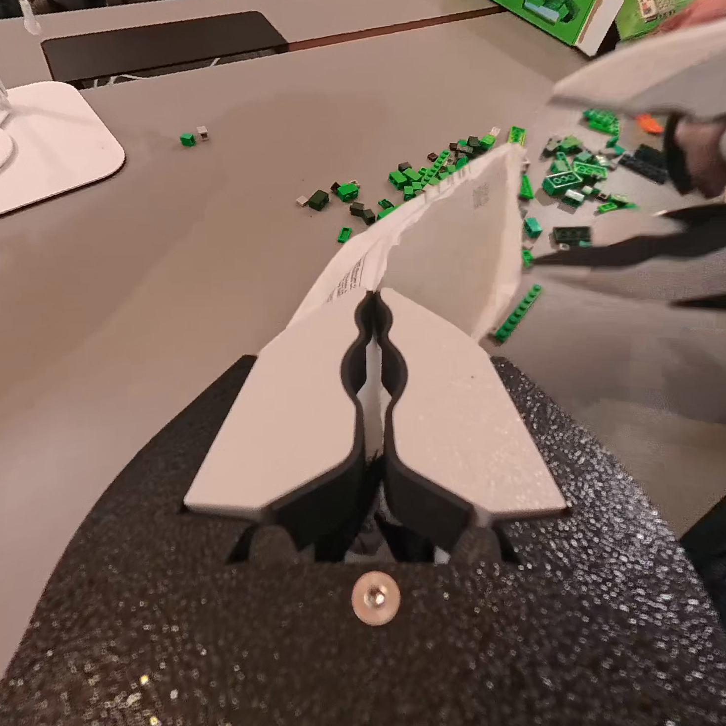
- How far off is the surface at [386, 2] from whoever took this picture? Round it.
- 52 cm
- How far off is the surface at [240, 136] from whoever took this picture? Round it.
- 37 cm
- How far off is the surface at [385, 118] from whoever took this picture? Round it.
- 39 cm
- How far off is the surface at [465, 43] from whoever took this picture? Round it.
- 48 cm
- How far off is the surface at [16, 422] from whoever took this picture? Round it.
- 24 cm
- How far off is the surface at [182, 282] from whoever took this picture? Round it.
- 29 cm
